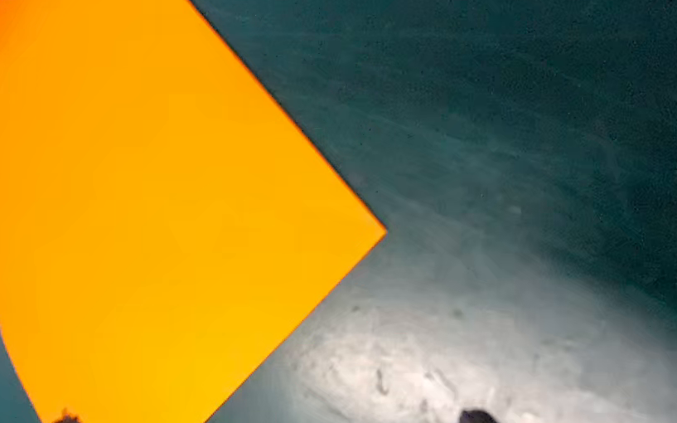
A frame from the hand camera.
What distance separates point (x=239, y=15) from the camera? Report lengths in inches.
Approx. 5.9 inches
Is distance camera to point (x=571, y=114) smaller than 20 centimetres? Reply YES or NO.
YES
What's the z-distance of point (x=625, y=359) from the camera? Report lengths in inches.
Approx. 5.0 inches
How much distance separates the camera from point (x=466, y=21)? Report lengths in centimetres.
Approx. 12.3 centimetres
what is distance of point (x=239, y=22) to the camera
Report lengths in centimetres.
Approx. 15.1 centimetres
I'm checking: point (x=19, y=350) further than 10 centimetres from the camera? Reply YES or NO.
YES
